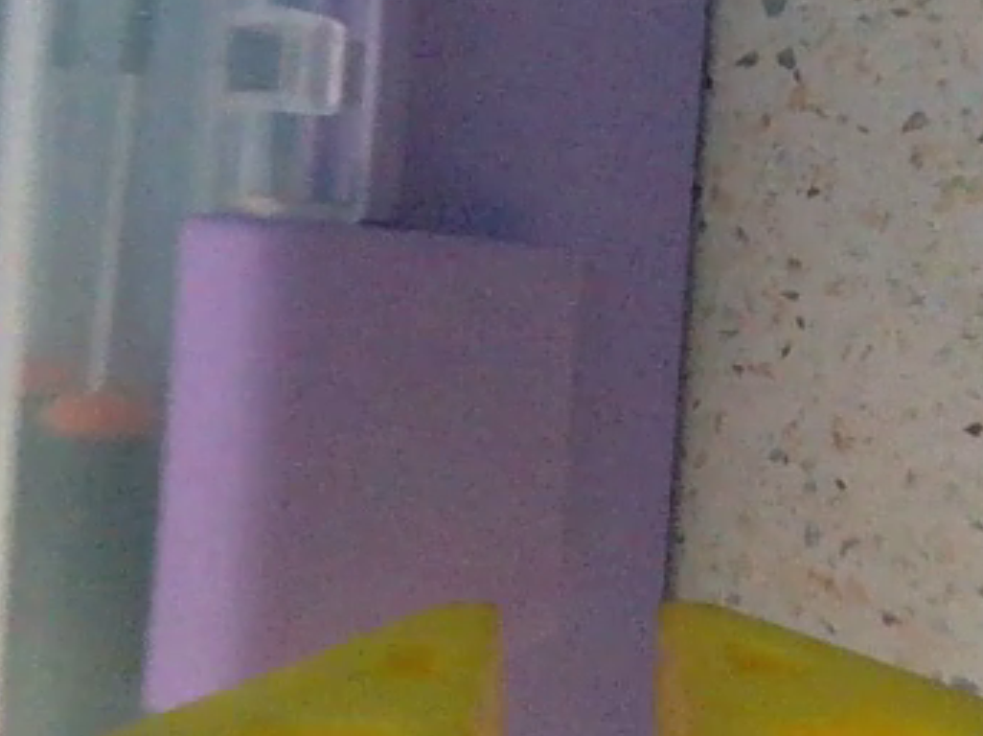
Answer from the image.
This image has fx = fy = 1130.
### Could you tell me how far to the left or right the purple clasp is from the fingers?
0.020 m to the left

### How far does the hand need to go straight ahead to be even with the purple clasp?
0.023 m

